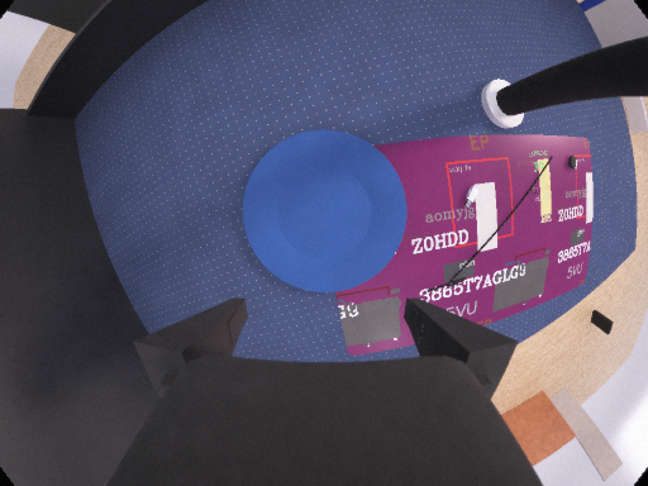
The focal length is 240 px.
**distance from camera to the plate at pixel (324, 210)? (in inches) Number only.**
14.8

**Range to the plug at pixel (471, 196)? (in inches) Number only.**
13.7

**Roughly how far is the plug at pixel (471, 196) from the plate at pixel (324, 210) in the actual scene? (in inches) Number only.**
9.6

**From this vantage point, how far off is the spot at pixel (133, 123)? (in inches) Number only.**
13.8

**Along the viewing direction, how far away is the spot at pixel (115, 324)? (in inches) Number only.**
15.4

**Checking: how far is the spot at pixel (63, 328) from my camera right now? (in inches) Number only.**
10.1

